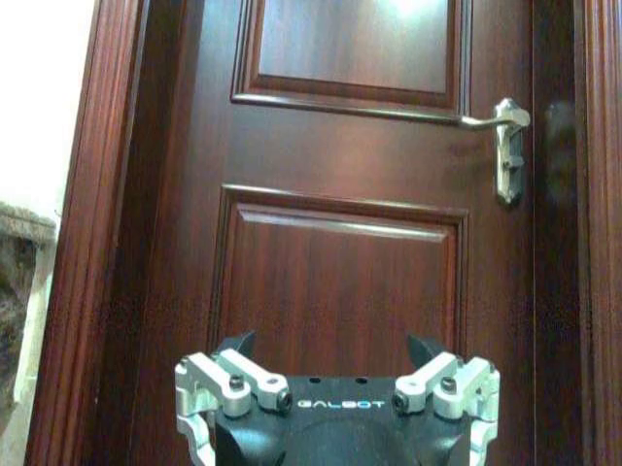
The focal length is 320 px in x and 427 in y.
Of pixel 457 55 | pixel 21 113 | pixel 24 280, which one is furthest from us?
pixel 457 55

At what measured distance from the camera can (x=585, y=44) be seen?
19.41 inches

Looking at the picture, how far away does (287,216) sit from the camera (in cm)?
57.3

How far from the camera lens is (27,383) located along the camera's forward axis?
444mm

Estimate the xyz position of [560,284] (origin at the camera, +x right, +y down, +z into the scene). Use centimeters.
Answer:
(38.7, 5.8, 49.4)

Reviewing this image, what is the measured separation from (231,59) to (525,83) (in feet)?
1.834

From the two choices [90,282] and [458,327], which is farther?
[458,327]

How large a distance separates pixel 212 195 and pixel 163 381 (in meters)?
0.256

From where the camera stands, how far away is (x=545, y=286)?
52.1 cm

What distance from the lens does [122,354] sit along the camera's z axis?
0.497 m

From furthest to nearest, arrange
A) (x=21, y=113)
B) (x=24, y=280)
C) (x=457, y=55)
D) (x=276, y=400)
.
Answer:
1. (x=457, y=55)
2. (x=21, y=113)
3. (x=24, y=280)
4. (x=276, y=400)

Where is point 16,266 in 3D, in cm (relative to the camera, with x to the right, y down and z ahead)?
(-40.2, 3.1, 42.1)

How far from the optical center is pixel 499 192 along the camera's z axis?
22.26 inches

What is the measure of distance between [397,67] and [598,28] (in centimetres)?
30.5

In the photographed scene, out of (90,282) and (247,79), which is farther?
(247,79)

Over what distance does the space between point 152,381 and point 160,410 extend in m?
0.040

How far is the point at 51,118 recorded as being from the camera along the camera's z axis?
49.4cm

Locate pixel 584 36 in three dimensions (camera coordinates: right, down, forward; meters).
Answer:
(0.426, -0.236, 0.497)

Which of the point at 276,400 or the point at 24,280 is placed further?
the point at 24,280

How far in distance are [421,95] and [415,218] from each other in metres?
0.179

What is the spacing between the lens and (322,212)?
1.875 ft

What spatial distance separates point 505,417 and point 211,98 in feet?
2.210

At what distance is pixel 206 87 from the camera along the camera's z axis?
60.2cm
